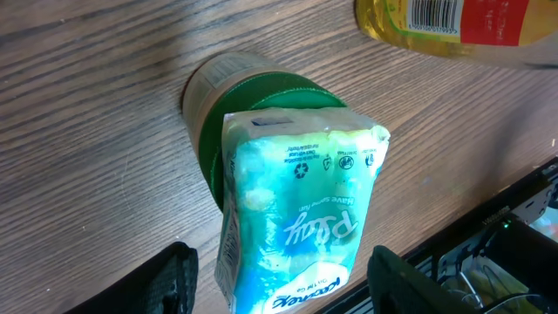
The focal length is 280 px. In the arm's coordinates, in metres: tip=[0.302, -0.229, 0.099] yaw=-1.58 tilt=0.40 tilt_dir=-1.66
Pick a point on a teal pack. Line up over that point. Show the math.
Teal pack: at (301, 218)
Where the gripper would land: (277, 258)
Error right in the picture ≈ 0.007 m
Error up in the picture ≈ 0.017 m
Picture right, in the arm's axes = (cos(yaw), sin(yaw)) = (cos(-1.58), sin(-1.58)) = (-0.009, -1.000)
Picture up, in the arm's axes = (-sin(yaw), cos(yaw)) = (1.000, -0.009)
Move = error right × picture right + error up × picture up = 0.007 × (-0.009, -1.000) + 0.017 × (1.000, -0.009) = (0.017, -0.007) m
Goal = tip + move = (0.302, -0.229) + (0.017, -0.007) = (0.319, -0.236) m
Length of the move = √(0.017² + (-0.007)²) = 0.018 m
Lined up to begin with (within 0.02 m)? 0.018 < 0.02, so yes
